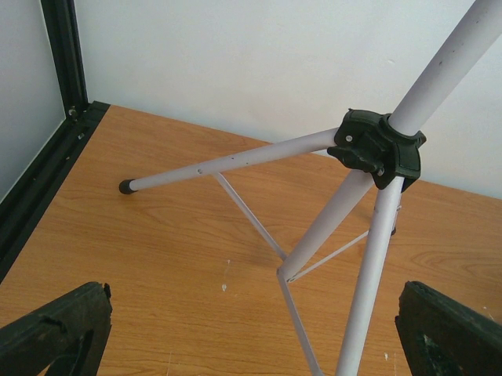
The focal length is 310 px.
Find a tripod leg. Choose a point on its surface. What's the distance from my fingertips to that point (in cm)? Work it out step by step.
Where the fingertips would meet: pixel (252, 301), depth: about 9.5 cm
Tripod leg: pixel (387, 200), depth: about 18.7 cm
Ahead = object depth - fingertip depth = 18.7 - 9.5 = 9.2 cm
Right of the fingertips: about 8.4 cm
Down from the fingertips: about -2.8 cm
Straight-line distance = sqrt(ahead^2 + right^2 + down^2) = sqrt(9.2^2 + 8.4^2 + (-2.8)^2) = 12.8 cm
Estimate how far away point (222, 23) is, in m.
0.42
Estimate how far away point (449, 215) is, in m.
0.56
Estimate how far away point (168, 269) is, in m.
0.35
